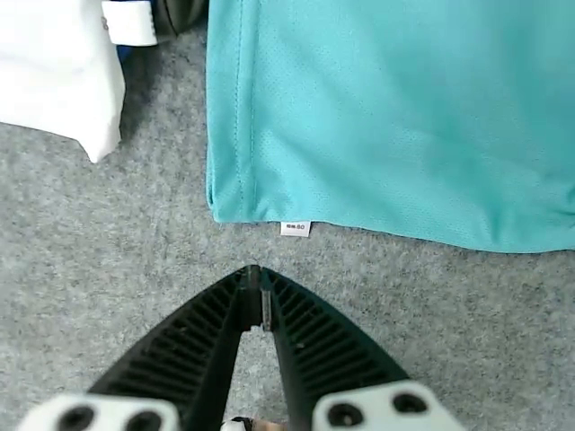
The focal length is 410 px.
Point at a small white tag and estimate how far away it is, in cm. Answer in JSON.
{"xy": [296, 229], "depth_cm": 20.0}
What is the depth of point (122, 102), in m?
0.18
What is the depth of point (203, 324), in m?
0.10
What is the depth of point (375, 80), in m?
0.17
